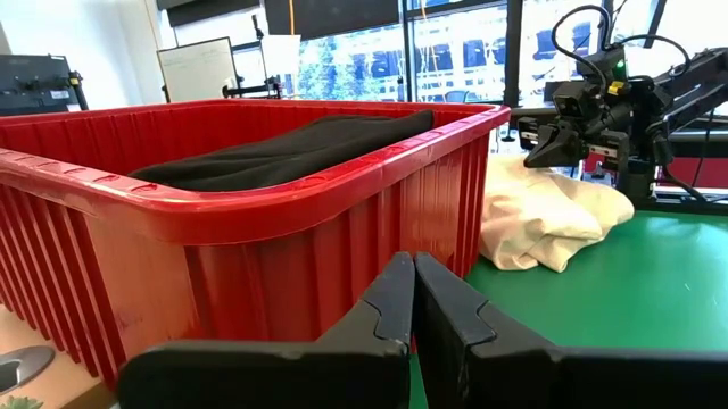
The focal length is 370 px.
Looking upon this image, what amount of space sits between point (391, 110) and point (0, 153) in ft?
1.315

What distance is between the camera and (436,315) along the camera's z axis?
7.4cm

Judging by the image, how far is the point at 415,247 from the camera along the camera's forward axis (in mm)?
307

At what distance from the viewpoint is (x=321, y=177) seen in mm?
166

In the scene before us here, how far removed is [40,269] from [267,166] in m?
0.190

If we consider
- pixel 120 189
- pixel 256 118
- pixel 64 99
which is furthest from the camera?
pixel 64 99

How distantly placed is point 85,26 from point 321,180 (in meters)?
4.923

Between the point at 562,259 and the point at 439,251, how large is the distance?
21.0 centimetres

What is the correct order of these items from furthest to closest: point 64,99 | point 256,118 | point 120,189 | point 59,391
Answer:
1. point 64,99
2. point 256,118
3. point 59,391
4. point 120,189

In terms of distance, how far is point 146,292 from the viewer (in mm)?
199

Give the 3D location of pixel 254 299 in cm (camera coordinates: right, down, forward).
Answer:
(-5.4, 4.3, 17.5)

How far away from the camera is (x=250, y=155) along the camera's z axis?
360 mm

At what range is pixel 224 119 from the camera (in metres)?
0.700

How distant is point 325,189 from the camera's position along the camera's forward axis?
0.512 ft

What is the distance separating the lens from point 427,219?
0.315 metres

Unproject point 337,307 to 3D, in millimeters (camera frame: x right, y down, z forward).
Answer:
(-18, 60, 223)

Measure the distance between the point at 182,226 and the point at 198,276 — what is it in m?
0.038

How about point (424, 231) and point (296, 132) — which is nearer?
point (424, 231)

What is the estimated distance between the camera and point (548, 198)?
1.707 feet

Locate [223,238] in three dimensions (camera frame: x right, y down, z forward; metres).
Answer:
(-0.055, 0.011, 0.142)

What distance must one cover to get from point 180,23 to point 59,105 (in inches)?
72.79

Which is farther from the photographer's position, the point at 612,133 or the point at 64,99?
the point at 64,99

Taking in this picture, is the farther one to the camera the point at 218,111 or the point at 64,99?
the point at 64,99
